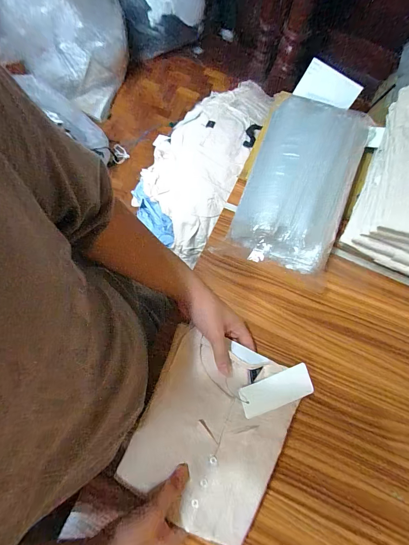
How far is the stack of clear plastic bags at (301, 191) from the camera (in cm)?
51.1
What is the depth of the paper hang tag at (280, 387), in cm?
45.0
